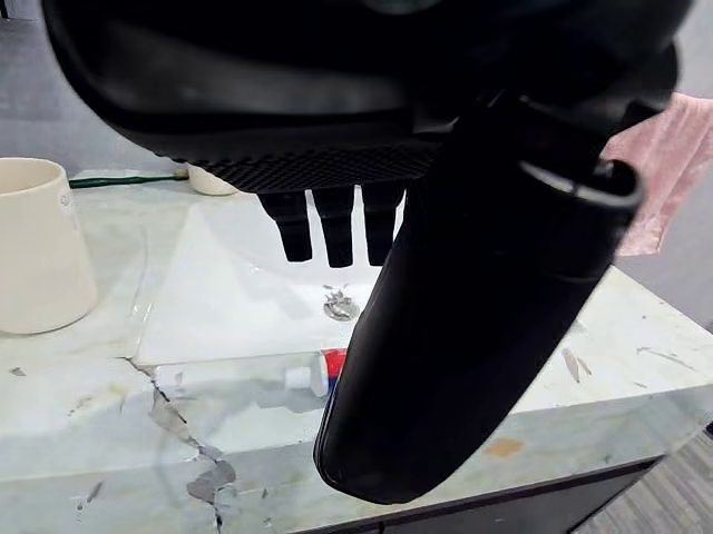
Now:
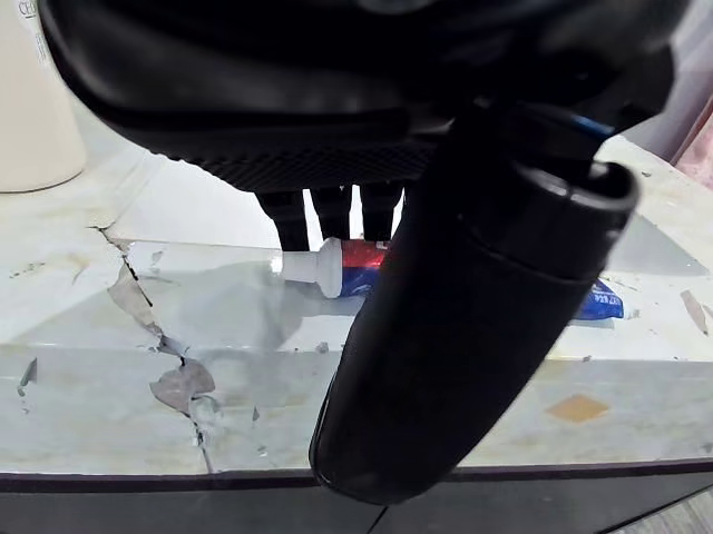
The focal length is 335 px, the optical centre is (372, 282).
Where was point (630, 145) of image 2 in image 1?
hidden
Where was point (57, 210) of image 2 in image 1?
[85, 345]
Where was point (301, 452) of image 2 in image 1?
[299, 518]
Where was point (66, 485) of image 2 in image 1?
out of view
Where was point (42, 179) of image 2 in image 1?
[61, 315]
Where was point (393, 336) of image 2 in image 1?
on the gripper
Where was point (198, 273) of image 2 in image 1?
[215, 388]
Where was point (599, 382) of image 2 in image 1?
[512, 427]
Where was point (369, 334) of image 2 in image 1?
on the gripper
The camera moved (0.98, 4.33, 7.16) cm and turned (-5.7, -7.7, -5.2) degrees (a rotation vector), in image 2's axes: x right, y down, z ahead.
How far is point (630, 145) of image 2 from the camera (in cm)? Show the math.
Same point in image 1: hidden, so can't triangulate
Depth ~ 50.8 cm
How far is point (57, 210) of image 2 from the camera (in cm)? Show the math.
Same point in image 1: (85, 345)
Lens distortion: small
With the camera's turn undone = (85, 345) rotated by (5.7, 7.7, 5.2) degrees = (155, 285)
Parallax in x = 155 - 57 = 98 px
Pixels from centre = 155 - 372 = -217 px
Depth = (focal length * move right - pixels from centre * move ahead) / parallax = (335 * 0.98 - (-217) * 7.16) / 98 = (328.3 - (-1553.72)) / 98 = 1882.02 / 98 = 19.2 cm
